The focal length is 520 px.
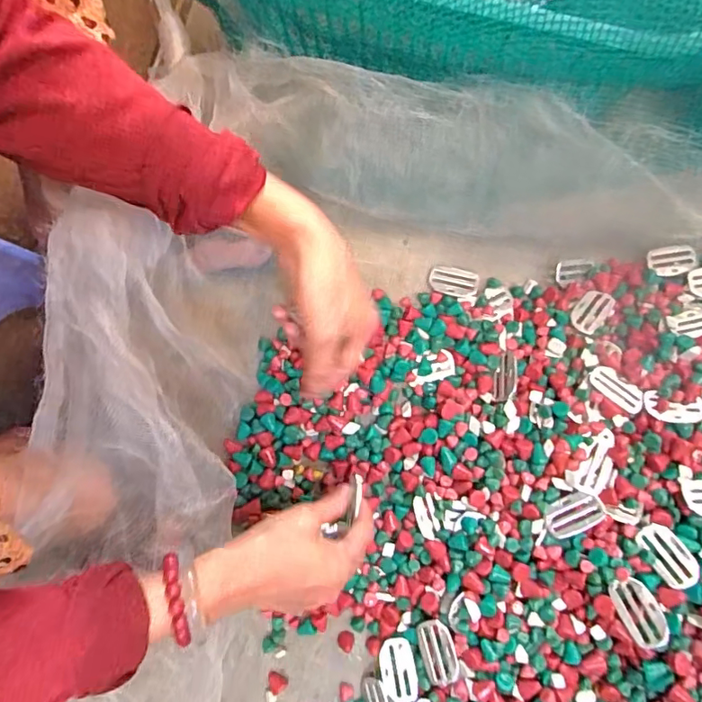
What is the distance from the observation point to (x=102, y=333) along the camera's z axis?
35.1cm

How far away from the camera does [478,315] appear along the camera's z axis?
486mm

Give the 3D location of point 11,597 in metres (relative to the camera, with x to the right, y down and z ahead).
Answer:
(-0.198, 0.144, 0.303)

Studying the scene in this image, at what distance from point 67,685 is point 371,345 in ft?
1.054

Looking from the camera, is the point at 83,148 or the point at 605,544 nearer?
the point at 83,148

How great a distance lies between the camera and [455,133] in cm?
40.3

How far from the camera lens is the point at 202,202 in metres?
0.309

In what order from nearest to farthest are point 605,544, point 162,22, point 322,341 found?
point 322,341, point 605,544, point 162,22

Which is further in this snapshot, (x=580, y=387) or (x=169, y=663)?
(x=580, y=387)

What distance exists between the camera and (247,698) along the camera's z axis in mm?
433

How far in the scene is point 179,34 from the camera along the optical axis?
1.517 feet

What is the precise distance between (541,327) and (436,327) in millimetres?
95

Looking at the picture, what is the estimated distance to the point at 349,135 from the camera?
0.396 meters

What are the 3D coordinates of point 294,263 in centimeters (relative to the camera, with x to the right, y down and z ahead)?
(-3.8, -5.9, 34.7)

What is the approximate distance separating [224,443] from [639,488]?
347 mm

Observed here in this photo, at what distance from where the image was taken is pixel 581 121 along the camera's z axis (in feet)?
1.267

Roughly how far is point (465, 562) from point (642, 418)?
0.613 feet

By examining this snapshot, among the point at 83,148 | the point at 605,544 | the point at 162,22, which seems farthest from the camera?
the point at 162,22

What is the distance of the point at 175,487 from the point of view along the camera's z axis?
373 mm

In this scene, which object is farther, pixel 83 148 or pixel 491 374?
pixel 491 374

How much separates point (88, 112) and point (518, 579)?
1.422 feet

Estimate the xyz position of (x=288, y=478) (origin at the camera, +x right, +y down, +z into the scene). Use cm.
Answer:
(-5.6, 11.4, 46.4)

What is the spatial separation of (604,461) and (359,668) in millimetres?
268
